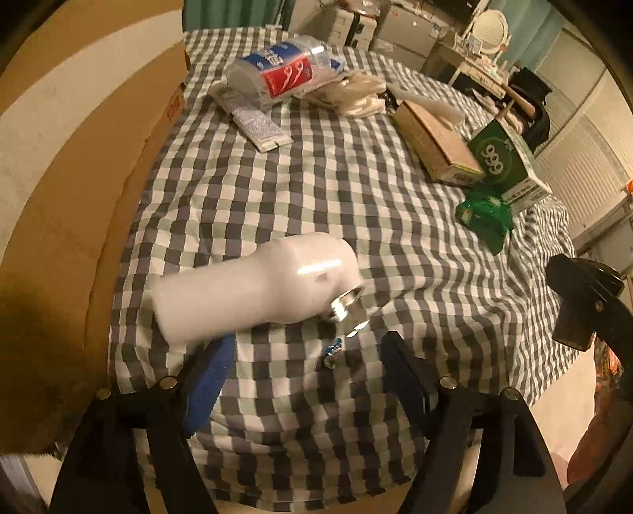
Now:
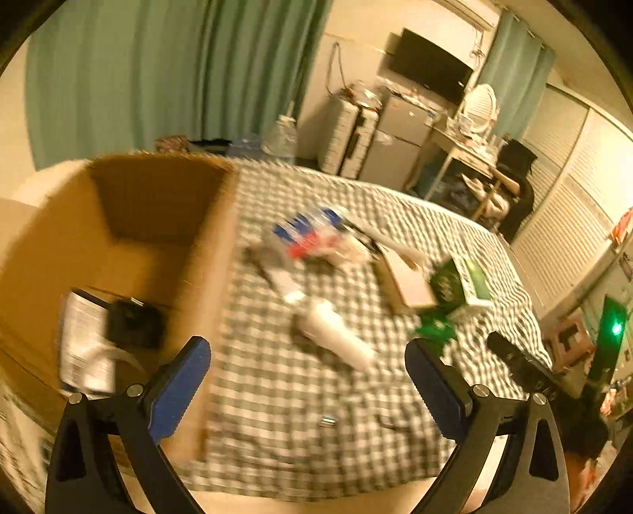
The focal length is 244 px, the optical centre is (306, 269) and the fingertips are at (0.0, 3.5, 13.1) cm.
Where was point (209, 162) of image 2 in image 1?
out of view
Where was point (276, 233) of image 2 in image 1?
[248, 59]
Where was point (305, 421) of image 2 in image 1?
[297, 357]
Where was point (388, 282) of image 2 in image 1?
[418, 134]
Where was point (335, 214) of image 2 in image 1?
[333, 60]
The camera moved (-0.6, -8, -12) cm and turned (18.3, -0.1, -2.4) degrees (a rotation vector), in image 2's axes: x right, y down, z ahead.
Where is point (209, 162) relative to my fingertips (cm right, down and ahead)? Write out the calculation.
In image 1: out of view, so can't triangulate
Depth by eye ≈ 22.9 cm
Right of the camera ≈ -10.5 cm
Down from the camera ≈ -11.5 cm
Offset = (right, down, depth) - fingertips = (-10.5, -11.5, 22.9) - (0.0, 3.5, 13.1) = (-10.5, -15.0, 9.8) cm
Between the fingers? no
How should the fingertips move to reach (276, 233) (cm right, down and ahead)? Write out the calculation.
In image 1: (248, 59)
Lens distortion: too large to triangulate
Depth by eye ≈ 31.4 cm
Right of the camera ≈ -3.9 cm
Down from the camera ≈ -4.8 cm
Offset = (right, down, depth) - fingertips = (-3.9, -4.8, 31.4) - (0.0, 3.5, 13.1) = (-3.9, -8.3, 18.3) cm
Between the fingers? no
